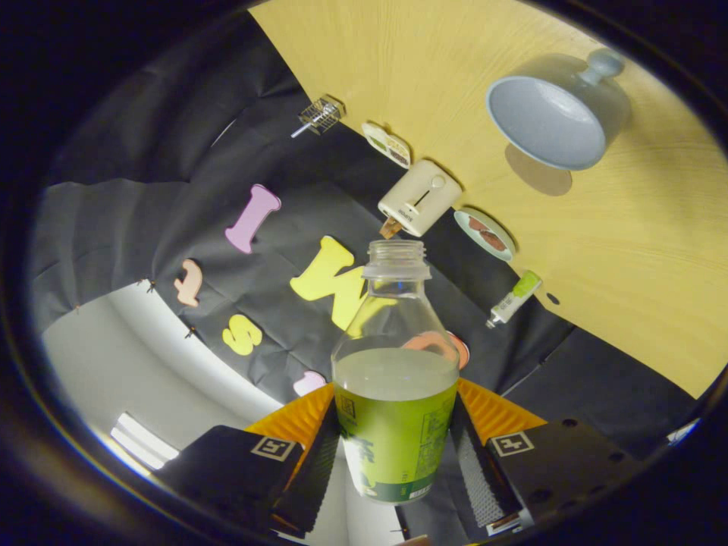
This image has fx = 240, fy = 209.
Checking point x=290, y=130 against the uncapped bottle at x=395, y=380, the one with less depth is the uncapped bottle at x=395, y=380.
A straight line from the uncapped bottle at x=395, y=380 to point x=236, y=194 would be 1053 millimeters long.
Given point x=517, y=352 and point x=585, y=370, the farther one from the lens is point x=517, y=352.
The range from the camera to point x=207, y=287 is 1025 millimeters.
From point x=290, y=130 to point x=584, y=334 it is 1532 millimeters.
The depth of point x=584, y=334 is 669 millimeters.
The actual distance between point x=517, y=352 and point x=585, y=370 is close to 347 millimeters.
